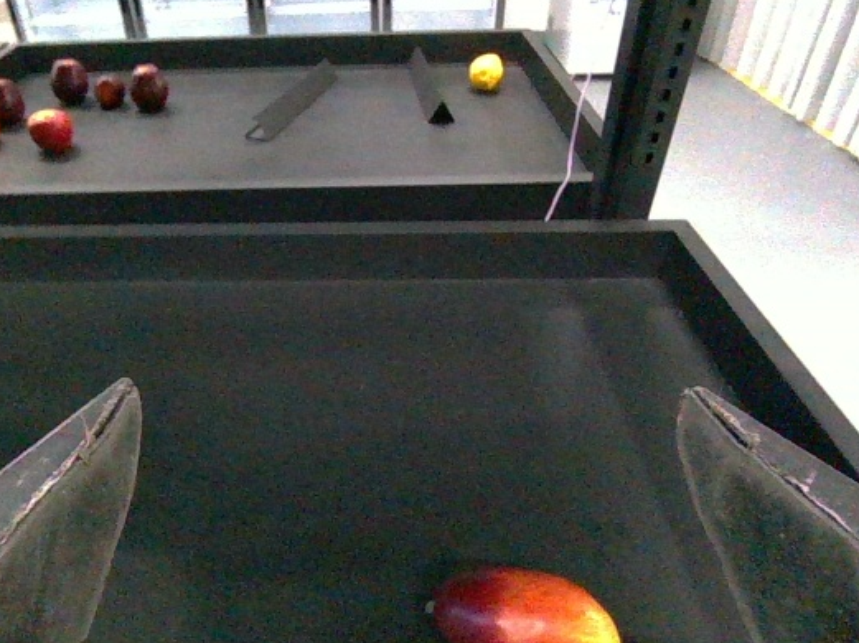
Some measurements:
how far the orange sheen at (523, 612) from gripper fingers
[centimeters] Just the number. 41.8
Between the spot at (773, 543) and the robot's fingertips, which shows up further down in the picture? the spot at (773, 543)
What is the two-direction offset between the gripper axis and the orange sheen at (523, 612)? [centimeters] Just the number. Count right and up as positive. [10.6, -35.8]
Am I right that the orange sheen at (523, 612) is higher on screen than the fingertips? no
